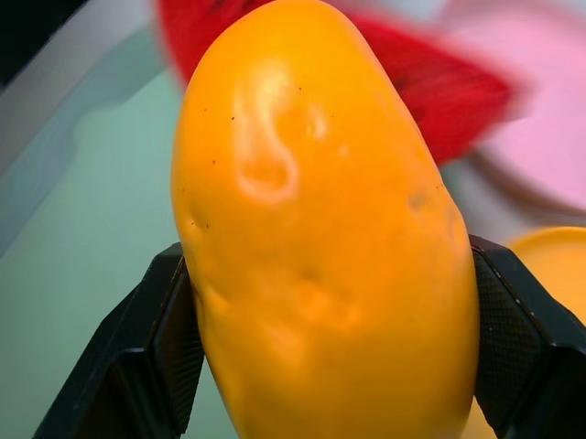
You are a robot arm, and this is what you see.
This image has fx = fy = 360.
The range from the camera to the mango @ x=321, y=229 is 5.6 centimeters.
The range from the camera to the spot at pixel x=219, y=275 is 6.1 centimeters.
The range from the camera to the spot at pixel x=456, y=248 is 6.5 centimeters.
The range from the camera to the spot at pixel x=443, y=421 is 6.3 centimeters.
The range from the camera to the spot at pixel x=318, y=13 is 7.0 centimeters.
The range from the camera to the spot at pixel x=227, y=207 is 5.8 centimeters.
